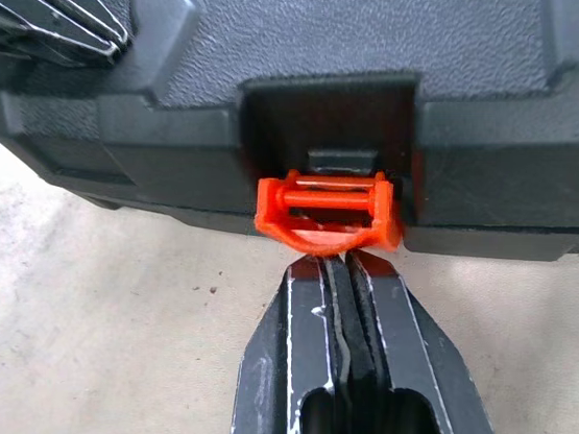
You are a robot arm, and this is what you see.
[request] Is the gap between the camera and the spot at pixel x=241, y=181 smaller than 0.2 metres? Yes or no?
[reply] yes
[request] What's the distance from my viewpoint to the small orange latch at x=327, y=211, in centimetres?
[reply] I'd say 9.1 centimetres.
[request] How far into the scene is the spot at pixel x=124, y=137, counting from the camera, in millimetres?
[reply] The depth is 97 millimetres.
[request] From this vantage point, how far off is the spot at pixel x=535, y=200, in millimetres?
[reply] Close to 78 millimetres.
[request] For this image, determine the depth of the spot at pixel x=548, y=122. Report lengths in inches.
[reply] About 2.6 inches from the camera.
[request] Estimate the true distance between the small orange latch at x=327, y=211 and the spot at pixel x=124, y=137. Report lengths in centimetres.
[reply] It's about 5.1 centimetres.
